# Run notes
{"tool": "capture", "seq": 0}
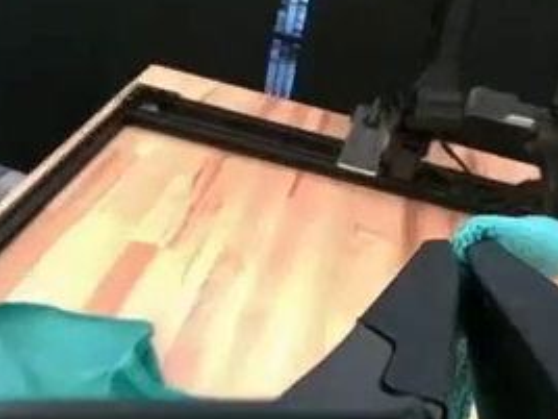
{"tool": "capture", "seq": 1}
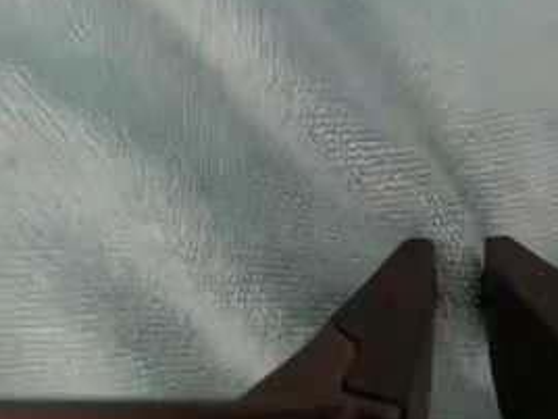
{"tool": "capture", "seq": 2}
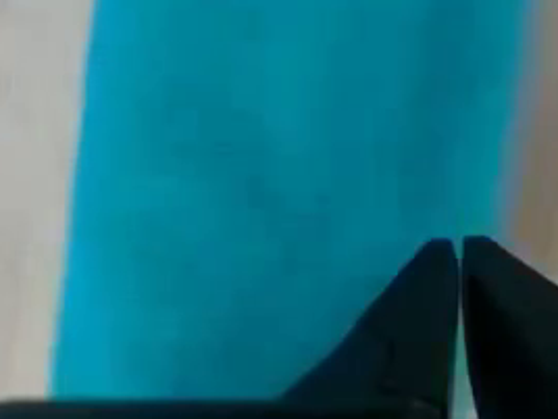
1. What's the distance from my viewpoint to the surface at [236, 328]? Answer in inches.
~5.8 in
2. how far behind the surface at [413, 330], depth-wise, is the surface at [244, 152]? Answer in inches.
~2.8 in
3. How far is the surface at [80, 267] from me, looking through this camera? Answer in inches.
~6.0 in
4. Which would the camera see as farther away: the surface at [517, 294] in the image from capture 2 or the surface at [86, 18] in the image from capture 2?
the surface at [86, 18] in the image from capture 2
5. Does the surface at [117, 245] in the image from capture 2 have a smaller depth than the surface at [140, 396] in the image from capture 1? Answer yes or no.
no
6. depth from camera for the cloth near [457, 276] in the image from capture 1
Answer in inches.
~4.4 in
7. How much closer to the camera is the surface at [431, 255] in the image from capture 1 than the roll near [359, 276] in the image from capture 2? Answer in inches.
1.8 in
